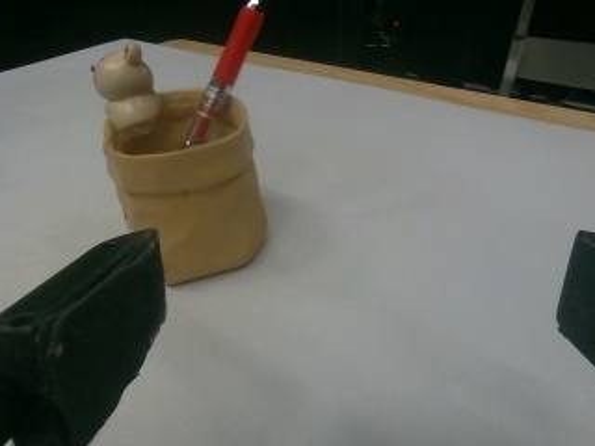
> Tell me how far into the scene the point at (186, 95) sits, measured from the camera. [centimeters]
22.2 cm.
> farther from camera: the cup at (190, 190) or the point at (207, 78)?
My answer is the point at (207, 78).
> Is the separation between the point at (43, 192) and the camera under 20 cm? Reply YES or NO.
NO
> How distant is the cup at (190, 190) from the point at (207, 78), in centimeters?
It comes to 33.1 cm.
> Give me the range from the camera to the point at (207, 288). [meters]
That's 0.212 m.
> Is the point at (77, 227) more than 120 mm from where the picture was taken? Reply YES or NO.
YES
